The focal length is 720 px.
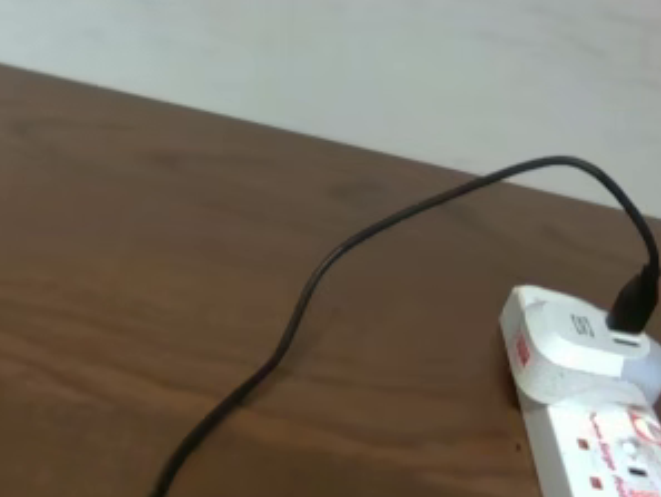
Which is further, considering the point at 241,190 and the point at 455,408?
the point at 241,190

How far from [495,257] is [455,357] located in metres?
0.123

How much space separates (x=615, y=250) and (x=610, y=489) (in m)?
0.279

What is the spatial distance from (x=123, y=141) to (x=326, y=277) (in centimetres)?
20.7

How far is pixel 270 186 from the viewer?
1.728 feet

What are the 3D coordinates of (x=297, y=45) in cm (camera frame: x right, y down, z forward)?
(-2.7, -16.3, 58.0)

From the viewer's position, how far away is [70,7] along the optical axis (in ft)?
1.879

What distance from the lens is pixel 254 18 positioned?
57.1 cm

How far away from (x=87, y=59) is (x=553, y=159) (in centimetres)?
39.7

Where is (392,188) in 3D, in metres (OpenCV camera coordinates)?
(0.048, -0.047, 0.562)

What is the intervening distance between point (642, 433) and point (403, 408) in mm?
110

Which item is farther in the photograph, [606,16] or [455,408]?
[606,16]

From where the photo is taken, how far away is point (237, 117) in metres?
0.615

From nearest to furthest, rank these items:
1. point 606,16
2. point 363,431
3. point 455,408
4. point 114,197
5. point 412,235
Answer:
1. point 363,431
2. point 455,408
3. point 114,197
4. point 412,235
5. point 606,16

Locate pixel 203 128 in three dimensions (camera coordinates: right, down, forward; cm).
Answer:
(-10.4, -9.8, 58.7)

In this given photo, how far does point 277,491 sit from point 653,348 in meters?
0.196

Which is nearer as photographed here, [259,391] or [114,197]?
[259,391]

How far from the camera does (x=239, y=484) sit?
11.72 inches

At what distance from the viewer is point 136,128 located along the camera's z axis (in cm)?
56.3

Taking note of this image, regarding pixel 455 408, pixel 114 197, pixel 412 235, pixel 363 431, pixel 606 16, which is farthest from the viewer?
pixel 606 16

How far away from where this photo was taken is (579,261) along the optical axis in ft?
1.716

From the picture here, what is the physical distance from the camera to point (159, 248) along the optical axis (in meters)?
0.432

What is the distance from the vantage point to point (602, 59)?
57.5 centimetres
